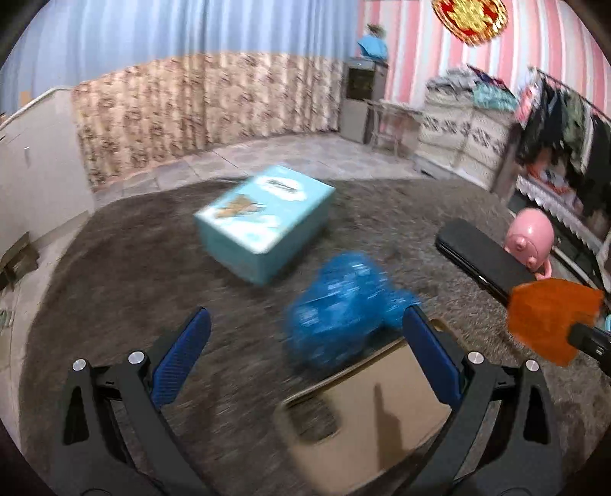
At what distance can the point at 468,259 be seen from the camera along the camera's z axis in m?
0.216

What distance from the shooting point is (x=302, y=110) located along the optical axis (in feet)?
7.731

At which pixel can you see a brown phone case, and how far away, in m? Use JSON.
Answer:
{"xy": [367, 412], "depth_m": 0.116}

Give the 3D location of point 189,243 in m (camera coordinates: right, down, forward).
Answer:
(-0.114, 0.000, 0.215)

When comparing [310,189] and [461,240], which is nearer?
[310,189]

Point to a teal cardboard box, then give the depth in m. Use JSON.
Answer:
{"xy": [265, 219], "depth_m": 0.180}

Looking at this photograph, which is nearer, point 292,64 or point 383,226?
point 383,226

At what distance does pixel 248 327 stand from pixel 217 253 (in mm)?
71

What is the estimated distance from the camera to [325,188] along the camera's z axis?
0.219 metres

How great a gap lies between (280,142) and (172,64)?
134.9 centimetres

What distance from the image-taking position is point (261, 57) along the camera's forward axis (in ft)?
5.646

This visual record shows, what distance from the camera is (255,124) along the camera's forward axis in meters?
2.176

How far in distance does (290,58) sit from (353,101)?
0.869 meters

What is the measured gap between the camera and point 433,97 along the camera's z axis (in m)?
1.497

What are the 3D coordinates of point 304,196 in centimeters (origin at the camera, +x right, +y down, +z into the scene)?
(-0.1, -4.1, 20.6)

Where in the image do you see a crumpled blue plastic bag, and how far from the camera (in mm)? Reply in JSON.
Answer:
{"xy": [344, 305], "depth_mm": 120}

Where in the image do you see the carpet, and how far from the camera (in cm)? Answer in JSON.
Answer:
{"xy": [115, 267], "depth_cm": 17.8}

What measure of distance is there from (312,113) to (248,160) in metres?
1.163

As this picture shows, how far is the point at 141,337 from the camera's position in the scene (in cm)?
13.6

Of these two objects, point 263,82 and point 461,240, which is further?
point 263,82

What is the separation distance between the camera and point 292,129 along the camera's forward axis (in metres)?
2.460
